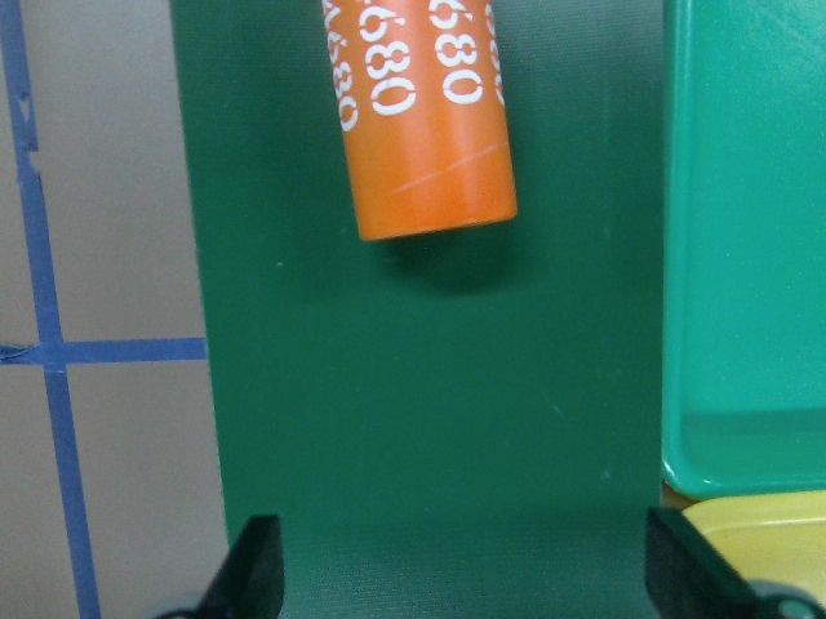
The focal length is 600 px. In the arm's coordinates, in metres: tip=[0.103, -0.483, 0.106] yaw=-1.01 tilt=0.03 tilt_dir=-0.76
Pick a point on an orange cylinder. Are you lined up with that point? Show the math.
Orange cylinder: at (417, 76)
Spot straight below the gripper: (447, 467)
Error right in the picture ≈ -0.008 m
Error up in the picture ≈ 0.117 m
Picture right, in the arm's axes = (cos(yaw), sin(yaw)) = (cos(-1.01), sin(-1.01)) = (0.532, -0.847)
Picture up, in the arm's axes = (-sin(yaw), cos(yaw)) = (0.847, 0.532)
Move = error right × picture right + error up × picture up = -0.008 × (0.532, -0.847) + 0.117 × (0.847, 0.532) = (0.095, 0.069) m
New position = tip + move = (0.103, -0.483) + (0.095, 0.069) = (0.198, -0.414) m
Length of the move = √(0.095² + 0.069²) = 0.117 m
Lined up (within 0.02 m)? 0.117 ≥ 0.02, so no
